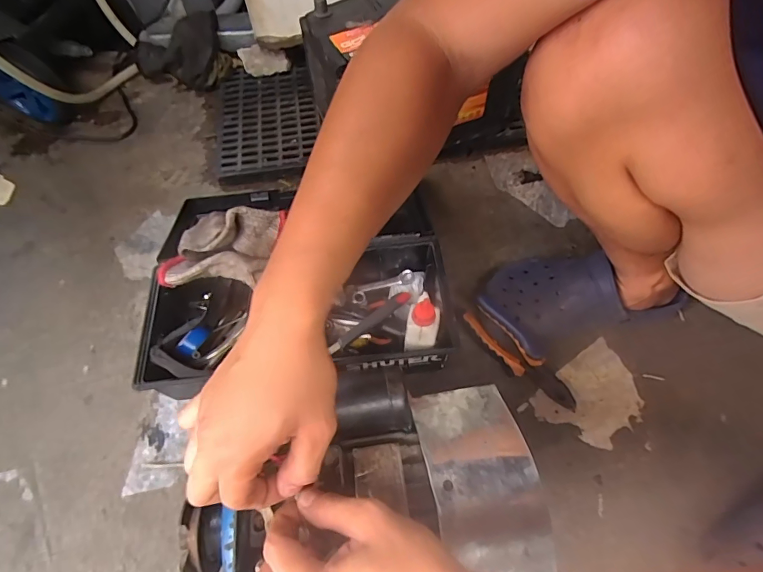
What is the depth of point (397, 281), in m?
0.620
